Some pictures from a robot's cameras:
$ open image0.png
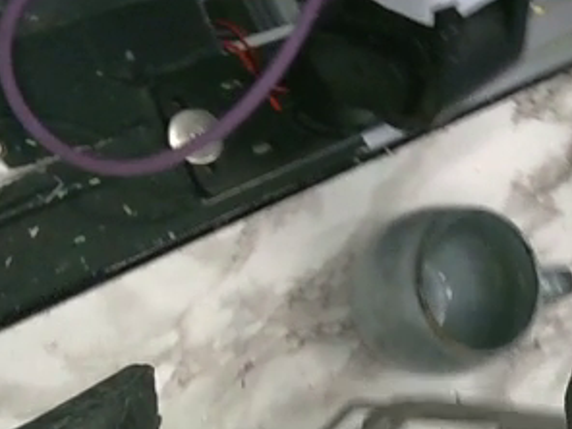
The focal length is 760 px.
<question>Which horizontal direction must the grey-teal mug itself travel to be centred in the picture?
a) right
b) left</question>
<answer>b</answer>
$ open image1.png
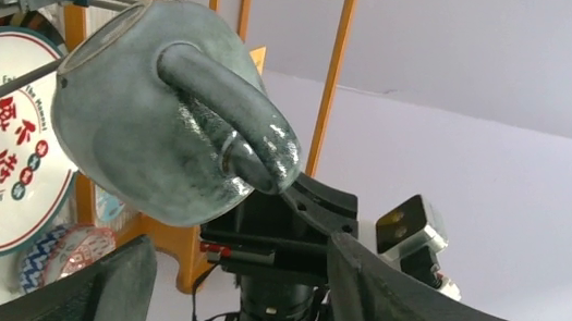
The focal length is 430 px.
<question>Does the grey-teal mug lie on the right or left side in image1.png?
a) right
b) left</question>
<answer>b</answer>
